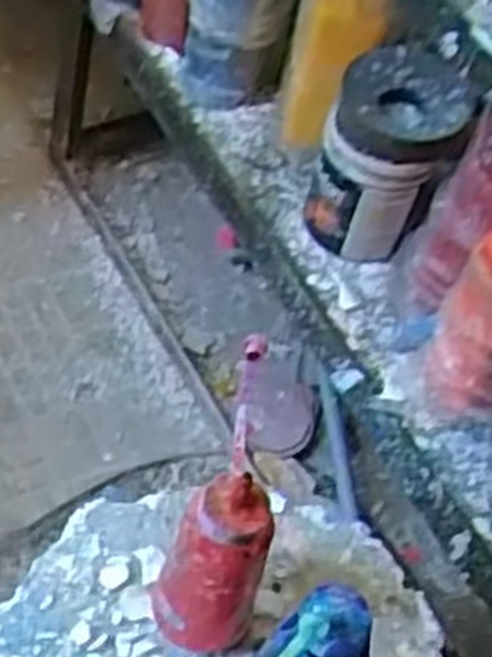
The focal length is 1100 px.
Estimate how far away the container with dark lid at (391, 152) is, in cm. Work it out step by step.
Edges: (430, 51), (344, 259)
True size ≈ 21.2 cm
Apparent size = √((430 - 344)² + (259 - 51)²) = 225 px
Distance = focal length · true size / apparent size = 1100 · 21.2 / 225 = 103.6 cm
